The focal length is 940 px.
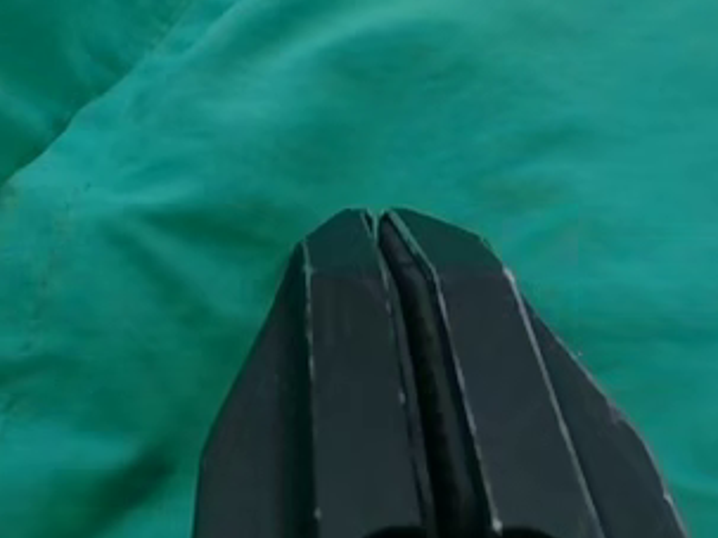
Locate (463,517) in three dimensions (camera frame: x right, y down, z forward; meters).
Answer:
(0.006, 0.016, 0.062)

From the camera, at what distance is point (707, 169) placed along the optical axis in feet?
0.356

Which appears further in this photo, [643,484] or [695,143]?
[695,143]

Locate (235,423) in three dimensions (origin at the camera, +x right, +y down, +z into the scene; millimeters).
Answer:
(-9, 11, 66)

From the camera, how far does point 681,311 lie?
0.097 m

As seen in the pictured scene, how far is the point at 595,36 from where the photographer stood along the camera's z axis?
4.68 inches

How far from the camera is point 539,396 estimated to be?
0.067 m

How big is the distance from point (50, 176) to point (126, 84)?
0.73 inches

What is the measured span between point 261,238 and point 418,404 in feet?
0.117

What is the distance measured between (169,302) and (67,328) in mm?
10

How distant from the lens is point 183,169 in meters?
0.101

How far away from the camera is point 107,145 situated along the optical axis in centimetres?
10.4

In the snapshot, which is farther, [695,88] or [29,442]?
[695,88]

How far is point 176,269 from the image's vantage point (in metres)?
0.094

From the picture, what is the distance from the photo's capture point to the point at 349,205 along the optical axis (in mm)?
103

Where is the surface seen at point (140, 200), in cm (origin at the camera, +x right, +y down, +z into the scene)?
(-2.3, -0.7, 9.8)

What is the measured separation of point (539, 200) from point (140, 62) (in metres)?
0.053

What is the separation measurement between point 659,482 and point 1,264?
6.4 cm

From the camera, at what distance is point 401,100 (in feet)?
0.364

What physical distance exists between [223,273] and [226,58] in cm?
3.3

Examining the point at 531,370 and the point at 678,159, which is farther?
the point at 678,159
